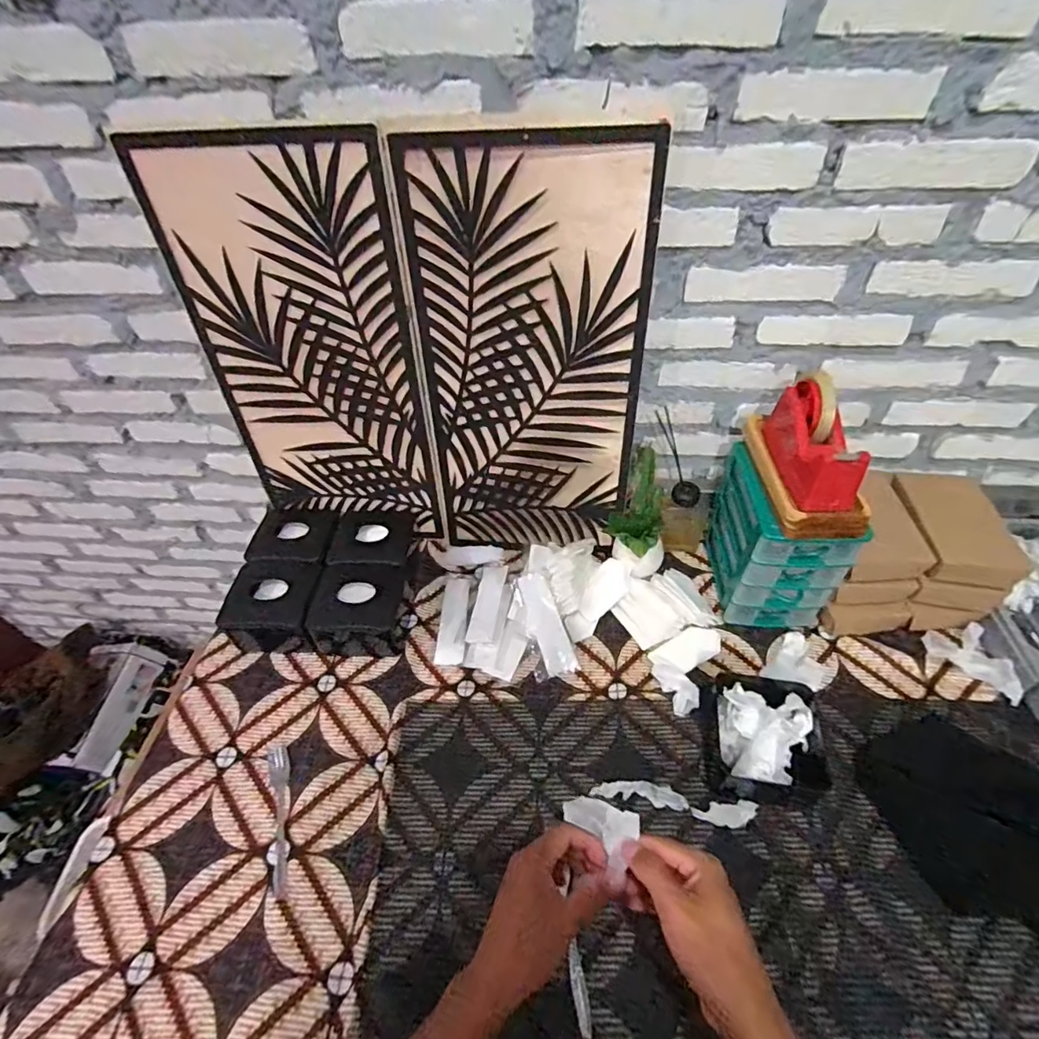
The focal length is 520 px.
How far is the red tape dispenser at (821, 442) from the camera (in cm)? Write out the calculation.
Endpoints: (787, 386), (851, 511)
Actual size: about 17.1 cm
Size in pixels = sqrt((851 - 787)^2 + (511 - 386)^2) = 140 px
Depth = focal length * actual size / size in pixels = 520 * 17.1 / 140 = 63.5 cm
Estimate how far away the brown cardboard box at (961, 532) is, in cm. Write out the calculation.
Endpoints: (924, 474), (996, 590)
Actual size: about 19.9 cm
Size in pixels = sqrt((996 - 924)^2 + (590 - 474)^2) = 137 px
Depth = focal length * actual size / size in pixels = 520 * 19.9 / 137 = 75.5 cm
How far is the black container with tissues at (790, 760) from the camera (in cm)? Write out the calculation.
Endpoints: (767, 678), (767, 802)
Actual size: about 15.2 cm
Size in pixels = 802 - 678 = 124 px
Depth = focal length * actual size / size in pixels = 520 * 15.2 / 124 = 63.7 cm
